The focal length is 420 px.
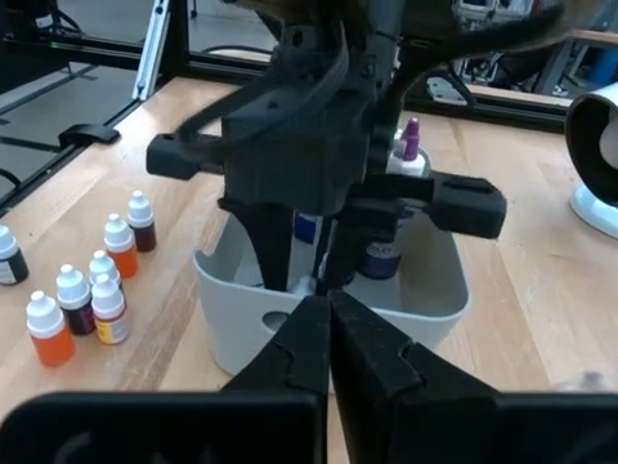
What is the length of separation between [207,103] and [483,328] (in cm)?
44.3

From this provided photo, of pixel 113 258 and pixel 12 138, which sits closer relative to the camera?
pixel 113 258

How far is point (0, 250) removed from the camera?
0.26 m

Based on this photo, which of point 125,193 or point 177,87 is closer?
point 125,193

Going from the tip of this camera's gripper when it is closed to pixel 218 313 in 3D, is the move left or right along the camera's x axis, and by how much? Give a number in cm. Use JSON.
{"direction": "left", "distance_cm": 5.0}

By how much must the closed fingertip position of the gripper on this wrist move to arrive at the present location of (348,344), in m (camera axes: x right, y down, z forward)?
(0.003, 0.003, -0.028)

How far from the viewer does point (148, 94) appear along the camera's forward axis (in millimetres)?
556

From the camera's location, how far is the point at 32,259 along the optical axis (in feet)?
0.97

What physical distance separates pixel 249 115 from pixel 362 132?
0.04 meters

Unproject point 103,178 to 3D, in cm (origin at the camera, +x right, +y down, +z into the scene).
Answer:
(-19.6, -5.1, 38.9)

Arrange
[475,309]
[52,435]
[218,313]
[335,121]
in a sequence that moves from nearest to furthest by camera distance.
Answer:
[52,435]
[335,121]
[218,313]
[475,309]

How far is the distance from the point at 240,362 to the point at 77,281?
4.12 inches

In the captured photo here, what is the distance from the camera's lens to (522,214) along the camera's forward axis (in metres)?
0.43

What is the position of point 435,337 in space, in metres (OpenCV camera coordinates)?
(0.057, 0.048, 0.194)

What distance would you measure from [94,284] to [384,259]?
0.19 metres

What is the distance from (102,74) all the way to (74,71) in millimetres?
179

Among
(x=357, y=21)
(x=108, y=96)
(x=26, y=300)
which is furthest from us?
(x=108, y=96)

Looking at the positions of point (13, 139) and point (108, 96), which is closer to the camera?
point (13, 139)

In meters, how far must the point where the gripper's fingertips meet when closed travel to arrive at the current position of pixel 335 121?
0.07

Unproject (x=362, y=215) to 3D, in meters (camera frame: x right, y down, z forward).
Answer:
(0.026, -0.008, 0.209)

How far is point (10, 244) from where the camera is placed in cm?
26.1

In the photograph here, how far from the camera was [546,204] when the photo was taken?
45.3 cm

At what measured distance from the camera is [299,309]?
9.2 centimetres

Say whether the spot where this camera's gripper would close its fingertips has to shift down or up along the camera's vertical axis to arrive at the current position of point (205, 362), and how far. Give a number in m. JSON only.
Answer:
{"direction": "down", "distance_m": 0.059}

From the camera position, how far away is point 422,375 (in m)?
0.06

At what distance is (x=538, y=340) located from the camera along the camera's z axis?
0.30 m

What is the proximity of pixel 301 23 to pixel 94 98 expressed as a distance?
275.9cm
